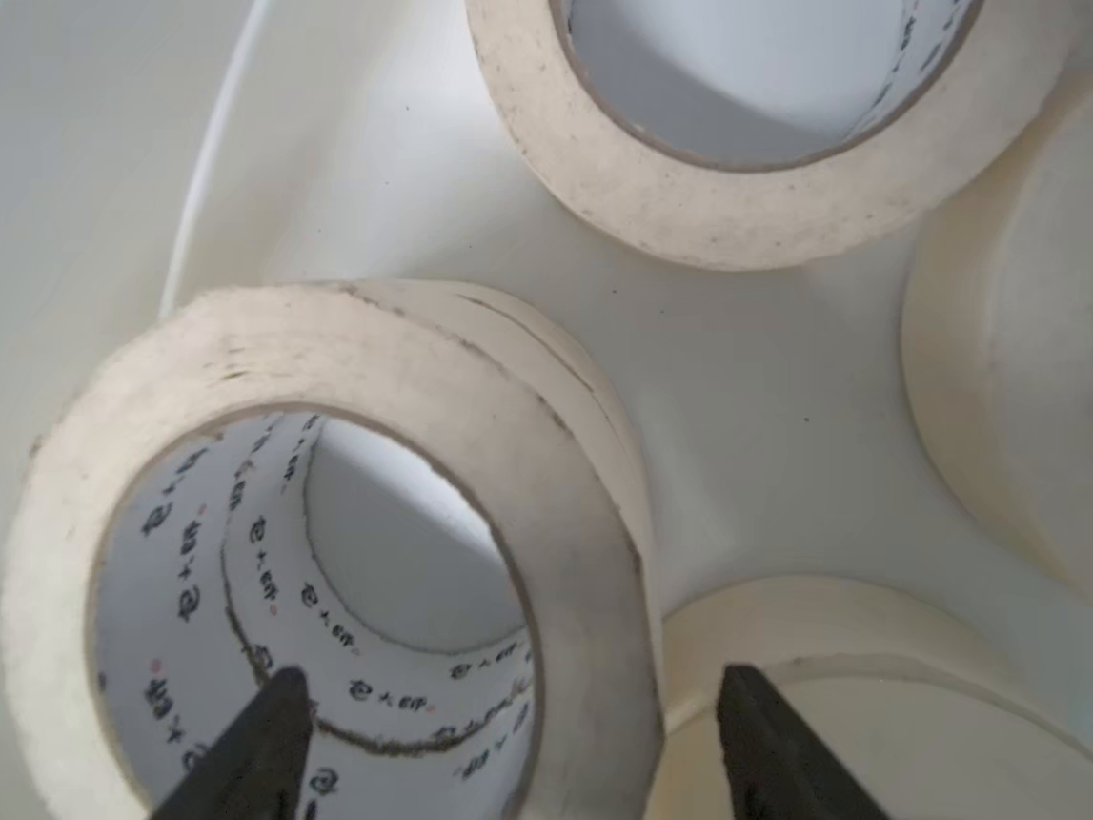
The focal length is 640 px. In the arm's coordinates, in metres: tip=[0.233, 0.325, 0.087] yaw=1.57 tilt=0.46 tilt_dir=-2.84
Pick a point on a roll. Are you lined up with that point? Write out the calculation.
Roll: pixel (483, 753)
Spot straight below the gripper: (529, 690)
Offset right in the picture ≈ -0.012 m
Offset up in the picture ≈ -0.026 m
Picture right, in the arm's axes = (cos(yaw), sin(yaw)) = (cos(1.57), sin(1.57)) = (0.001, 1.000)
Picture up, in the arm's axes = (-sin(yaw), cos(yaw)) = (-1.000, 0.001)
Move = offset right × picture right + offset up × picture up = -0.012 × (0.001, 1.000) + (-0.026) × (-1.000, 0.001) = (0.026, -0.012) m
Goal = tip + move = (0.233, 0.325) + (0.026, -0.012) = (0.259, 0.313) m
Distance to move = √(0.026² + (-0.012)²) = 0.029 m
Lined up (within 0.02 m)? 0.029 ≥ 0.02, so no
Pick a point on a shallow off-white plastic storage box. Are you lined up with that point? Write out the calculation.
Shallow off-white plastic storage box: pixel (191, 98)
Spot straight below the gripper: (529, 690)
Offset right in the picture ≈ -0.075 m
Offset up in the picture ≈ 0.096 m
Picture right, in the arm's axes = (cos(yaw), sin(yaw)) = (cos(1.57), sin(1.57)) = (0.001, 1.000)
Picture up, in the arm's axes = (-sin(yaw), cos(yaw)) = (-1.000, 0.001)
Move = offset right × picture right + offset up × picture up = -0.075 × (0.001, 1.000) + 0.096 × (-1.000, 0.001) = (-0.096, -0.075) m
Goal = tip + move = (0.233, 0.325) + (-0.096, -0.075) = (0.137, 0.250) m
Distance to move = √((-0.096)² + (-0.075)²) = 0.122 m
Lined up (within 0.02 m)? 0.122 ≥ 0.02, so no
